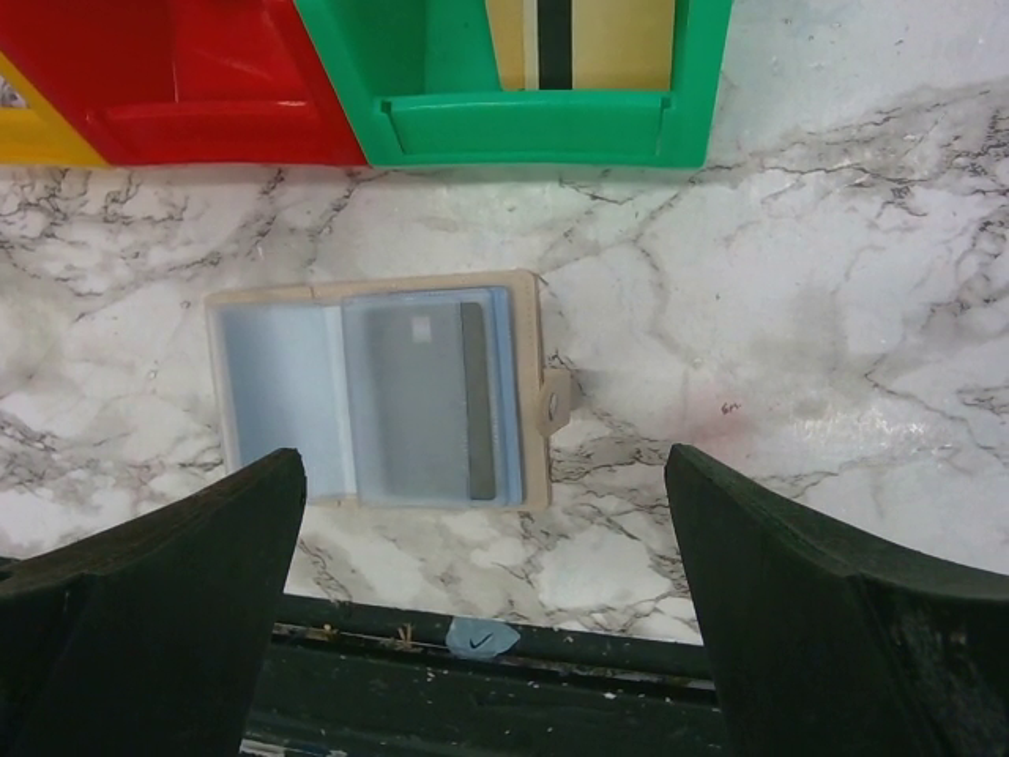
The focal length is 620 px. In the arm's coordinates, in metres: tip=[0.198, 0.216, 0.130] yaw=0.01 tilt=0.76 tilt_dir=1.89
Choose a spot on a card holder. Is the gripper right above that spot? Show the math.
Card holder: at (412, 393)
Spot straight below the gripper: (570, 386)
Gap right in the image ≈ -0.067 m
Gap up in the image ≈ -0.003 m
Image right, in the arm's axes = (cos(yaw), sin(yaw)) = (cos(0.01), sin(0.01)) = (1.000, 0.010)
Image up, in the arm's axes = (-sin(yaw), cos(yaw)) = (-0.010, 1.000)
Move = gap right × image right + gap up × image up = -0.067 × (1.000, 0.010) + (-0.003) × (-0.010, 1.000) = (-0.067, -0.004) m
Target = tip + move = (0.198, 0.216) + (-0.067, -0.004) = (0.131, 0.212) m
Distance to move = √((-0.067)² + (-0.004)²) = 0.067 m
Lined up (within 0.02 m)? 0.067 ≥ 0.02, so no
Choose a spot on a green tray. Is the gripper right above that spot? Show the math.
Green tray: at (412, 70)
Spot straight below the gripper: (570, 386)
Gap right in the image ≈ -0.056 m
Gap up in the image ≈ 0.124 m
Image right, in the arm's axes = (cos(yaw), sin(yaw)) = (cos(0.01), sin(0.01)) = (1.000, 0.010)
Image up, in the arm's axes = (-sin(yaw), cos(yaw)) = (-0.010, 1.000)
Move = gap right × image right + gap up × image up = -0.056 × (1.000, 0.010) + 0.124 × (-0.010, 1.000) = (-0.057, 0.123) m
Target = tip + move = (0.198, 0.216) + (-0.057, 0.123) = (0.141, 0.339) m
Distance to move = √((-0.057)² + 0.123²) = 0.136 m
Lined up (within 0.02 m)? 0.136 ≥ 0.02, so no
